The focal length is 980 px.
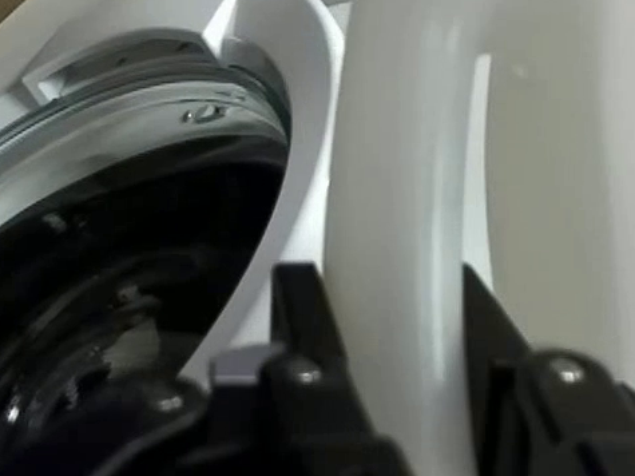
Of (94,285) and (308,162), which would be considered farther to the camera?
(94,285)

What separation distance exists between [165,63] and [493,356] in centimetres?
52.3

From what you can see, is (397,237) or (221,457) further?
(397,237)

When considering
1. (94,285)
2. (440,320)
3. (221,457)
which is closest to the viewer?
(221,457)

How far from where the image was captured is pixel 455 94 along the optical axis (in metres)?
0.15

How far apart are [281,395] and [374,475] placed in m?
0.02

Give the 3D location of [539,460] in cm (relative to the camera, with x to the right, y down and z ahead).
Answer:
(2.6, 2.7, 12.2)

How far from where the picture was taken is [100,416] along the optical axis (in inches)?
4.48

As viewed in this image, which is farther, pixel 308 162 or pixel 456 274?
pixel 308 162

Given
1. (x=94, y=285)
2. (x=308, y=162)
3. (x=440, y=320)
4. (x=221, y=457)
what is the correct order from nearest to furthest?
(x=221, y=457), (x=440, y=320), (x=308, y=162), (x=94, y=285)

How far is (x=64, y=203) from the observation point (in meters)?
0.73

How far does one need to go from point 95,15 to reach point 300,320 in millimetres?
589

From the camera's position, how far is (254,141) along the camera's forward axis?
624 mm

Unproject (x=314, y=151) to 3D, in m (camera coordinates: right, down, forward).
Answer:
(-0.002, -0.039, 0.449)

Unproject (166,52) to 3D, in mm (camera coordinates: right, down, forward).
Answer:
(-98, -120, 627)

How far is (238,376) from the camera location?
13.2 centimetres

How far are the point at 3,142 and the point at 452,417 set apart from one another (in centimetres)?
62.7

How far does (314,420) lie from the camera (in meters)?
0.11

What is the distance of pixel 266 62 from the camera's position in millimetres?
561

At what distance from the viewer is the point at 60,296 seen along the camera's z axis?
72.6 cm

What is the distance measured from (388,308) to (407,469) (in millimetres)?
47

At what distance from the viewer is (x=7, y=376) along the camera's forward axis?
0.70m

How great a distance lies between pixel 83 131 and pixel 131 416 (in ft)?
2.03
